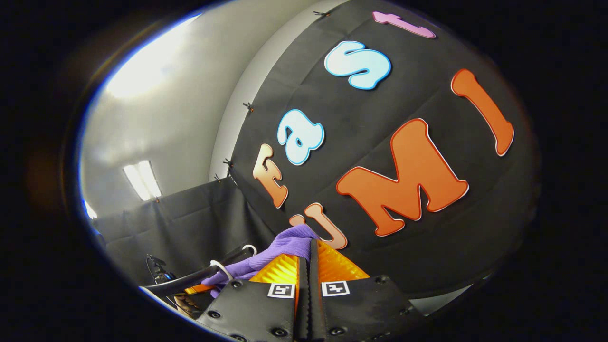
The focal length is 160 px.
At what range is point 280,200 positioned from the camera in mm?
790

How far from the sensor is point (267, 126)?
72.0cm

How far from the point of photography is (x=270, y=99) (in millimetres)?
670

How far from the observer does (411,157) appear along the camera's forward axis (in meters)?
0.362

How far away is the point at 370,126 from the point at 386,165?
0.144m

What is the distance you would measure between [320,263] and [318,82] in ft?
2.068

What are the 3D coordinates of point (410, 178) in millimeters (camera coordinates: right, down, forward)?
(314, 13, 376)

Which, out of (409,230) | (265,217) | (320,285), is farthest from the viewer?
(265,217)

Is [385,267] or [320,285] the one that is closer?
[320,285]

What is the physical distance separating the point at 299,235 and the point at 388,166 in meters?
0.397

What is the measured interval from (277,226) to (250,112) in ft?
2.698

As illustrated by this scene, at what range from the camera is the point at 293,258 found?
0.097 meters

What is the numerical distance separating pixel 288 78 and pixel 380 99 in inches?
17.77

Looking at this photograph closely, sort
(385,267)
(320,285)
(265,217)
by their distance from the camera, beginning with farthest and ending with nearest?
1. (265,217)
2. (385,267)
3. (320,285)

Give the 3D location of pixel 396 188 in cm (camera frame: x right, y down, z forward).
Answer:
(28.5, 4.9, 41.1)

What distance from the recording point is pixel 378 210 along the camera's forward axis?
1.539 feet

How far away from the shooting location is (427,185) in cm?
34.5

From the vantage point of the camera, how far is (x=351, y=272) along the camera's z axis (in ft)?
0.247

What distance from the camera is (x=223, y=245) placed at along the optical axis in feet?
3.042

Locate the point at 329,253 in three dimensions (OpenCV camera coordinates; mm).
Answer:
(19, 69, 103)

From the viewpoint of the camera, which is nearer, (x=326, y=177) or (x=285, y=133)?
(x=326, y=177)

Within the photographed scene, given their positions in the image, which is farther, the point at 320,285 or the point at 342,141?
the point at 342,141

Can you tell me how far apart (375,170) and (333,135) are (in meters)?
0.203
